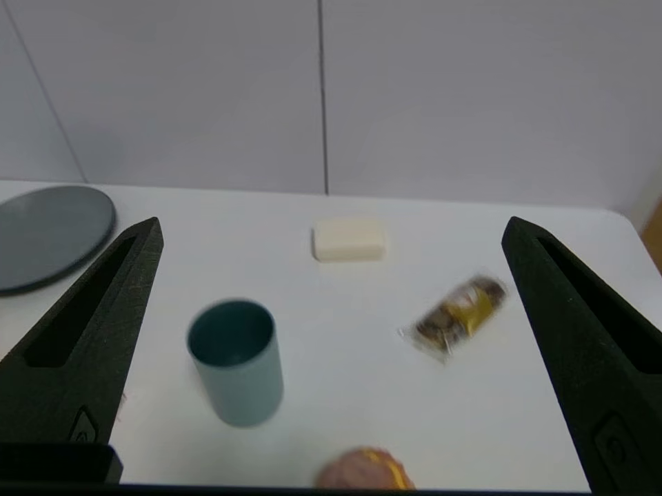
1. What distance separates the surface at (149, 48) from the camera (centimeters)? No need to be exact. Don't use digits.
Fifty-seven centimetres
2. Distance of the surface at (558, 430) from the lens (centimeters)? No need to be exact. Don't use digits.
Forty-one centimetres
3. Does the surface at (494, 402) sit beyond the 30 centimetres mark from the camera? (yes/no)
Yes
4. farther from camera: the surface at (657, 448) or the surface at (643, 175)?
The surface at (643, 175)
